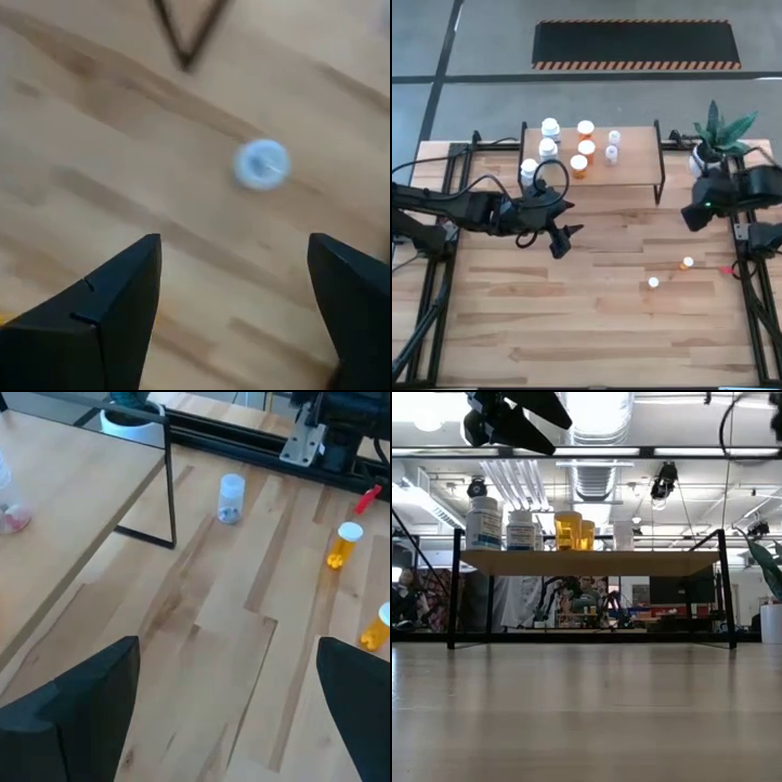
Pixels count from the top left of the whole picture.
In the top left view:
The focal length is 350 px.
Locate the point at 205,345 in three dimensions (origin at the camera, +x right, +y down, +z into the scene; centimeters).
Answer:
(0.9, 12.9, 30.0)

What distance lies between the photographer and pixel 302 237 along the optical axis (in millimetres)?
294

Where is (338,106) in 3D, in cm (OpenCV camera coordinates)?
(12.3, -7.5, 29.4)

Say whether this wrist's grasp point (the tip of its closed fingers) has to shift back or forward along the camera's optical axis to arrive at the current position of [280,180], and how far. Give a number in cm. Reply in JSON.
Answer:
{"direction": "forward", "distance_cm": 18.1}

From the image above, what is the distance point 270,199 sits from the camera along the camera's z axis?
0.30m

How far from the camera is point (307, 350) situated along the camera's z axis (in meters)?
0.29

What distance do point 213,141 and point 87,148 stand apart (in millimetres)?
113

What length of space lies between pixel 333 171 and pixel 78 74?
24.0cm

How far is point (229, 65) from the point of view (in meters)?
0.30

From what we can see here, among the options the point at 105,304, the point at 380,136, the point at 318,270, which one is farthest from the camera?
the point at 380,136

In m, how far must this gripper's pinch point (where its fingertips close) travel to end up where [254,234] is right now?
0.19

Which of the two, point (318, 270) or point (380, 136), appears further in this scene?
point (380, 136)

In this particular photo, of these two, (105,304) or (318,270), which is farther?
(318,270)

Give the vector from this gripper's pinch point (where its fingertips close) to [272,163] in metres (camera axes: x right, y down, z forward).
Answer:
(0.047, -0.043, 0.175)

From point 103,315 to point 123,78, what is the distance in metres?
0.29

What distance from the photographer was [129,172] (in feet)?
1.02

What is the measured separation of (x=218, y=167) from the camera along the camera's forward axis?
304 millimetres

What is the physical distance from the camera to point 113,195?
0.31m

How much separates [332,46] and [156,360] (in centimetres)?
30.9

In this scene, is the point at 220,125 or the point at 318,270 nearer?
the point at 318,270

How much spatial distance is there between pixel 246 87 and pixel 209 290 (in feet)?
0.58

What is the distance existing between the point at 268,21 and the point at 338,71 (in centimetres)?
7.6

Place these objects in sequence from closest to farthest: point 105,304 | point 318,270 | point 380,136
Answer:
point 105,304, point 318,270, point 380,136

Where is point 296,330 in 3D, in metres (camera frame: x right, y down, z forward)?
(0.086, 0.115, 0.293)

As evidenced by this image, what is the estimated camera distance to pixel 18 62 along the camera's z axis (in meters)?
0.33

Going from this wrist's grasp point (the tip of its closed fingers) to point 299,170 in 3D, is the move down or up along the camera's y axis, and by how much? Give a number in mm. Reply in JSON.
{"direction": "up", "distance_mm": 39}

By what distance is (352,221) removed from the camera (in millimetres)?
290
